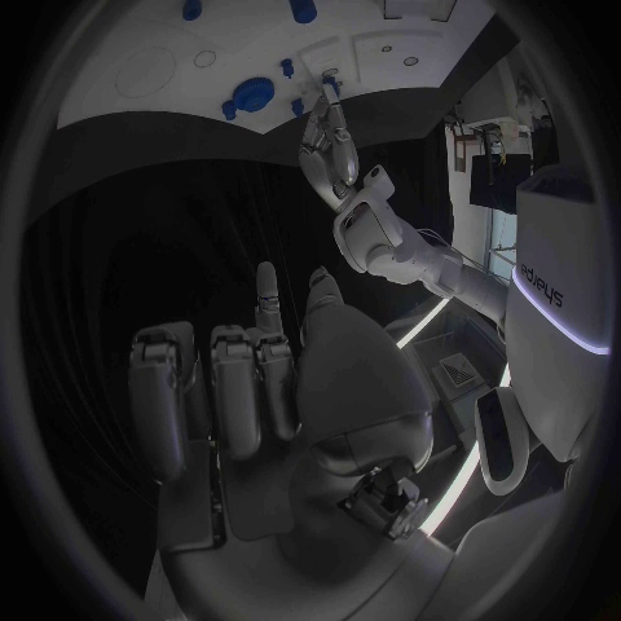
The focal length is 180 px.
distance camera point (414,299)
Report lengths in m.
Somewhere near 1.492 metres.
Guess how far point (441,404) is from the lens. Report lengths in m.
It's about 1.990 metres away.
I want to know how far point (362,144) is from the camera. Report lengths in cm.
54.7 centimetres or so.
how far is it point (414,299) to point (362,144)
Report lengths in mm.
Just about 1326 millimetres.
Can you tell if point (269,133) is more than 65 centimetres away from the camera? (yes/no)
No
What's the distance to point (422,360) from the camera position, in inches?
93.2 inches or so.
